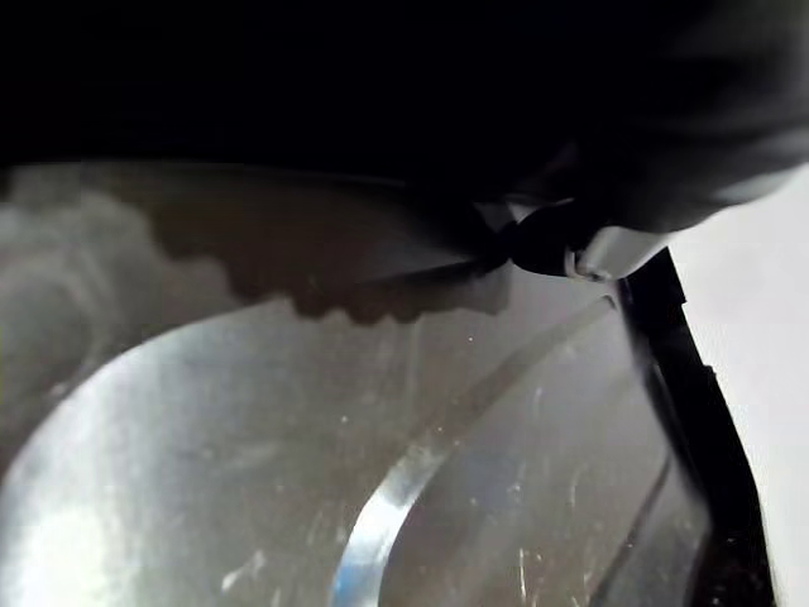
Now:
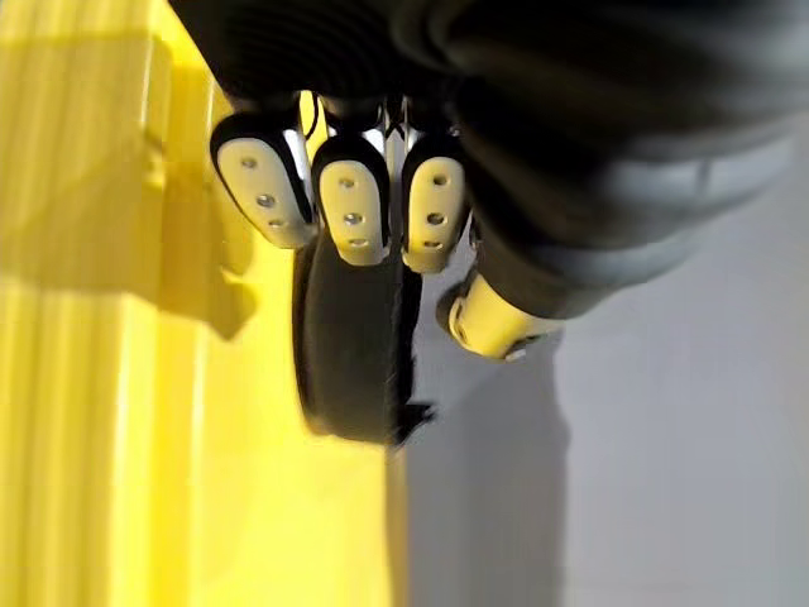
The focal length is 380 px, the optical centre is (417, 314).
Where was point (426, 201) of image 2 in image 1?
moved
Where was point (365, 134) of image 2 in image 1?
moved
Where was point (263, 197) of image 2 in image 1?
moved
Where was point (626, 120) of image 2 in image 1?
on the gripper
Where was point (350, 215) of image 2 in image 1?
moved
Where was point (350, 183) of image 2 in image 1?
moved
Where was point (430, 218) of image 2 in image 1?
moved
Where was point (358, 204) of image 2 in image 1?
moved
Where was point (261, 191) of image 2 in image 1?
moved
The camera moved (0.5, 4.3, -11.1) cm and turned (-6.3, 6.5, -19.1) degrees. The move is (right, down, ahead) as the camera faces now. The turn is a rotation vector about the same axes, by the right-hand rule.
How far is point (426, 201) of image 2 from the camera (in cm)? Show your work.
Same point in image 1: it moved, so can't triangulate
Depth ≈ 9.1 cm
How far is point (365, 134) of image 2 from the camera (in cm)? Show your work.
Same point in image 1: it moved, so can't triangulate
Depth ≈ 8.2 cm
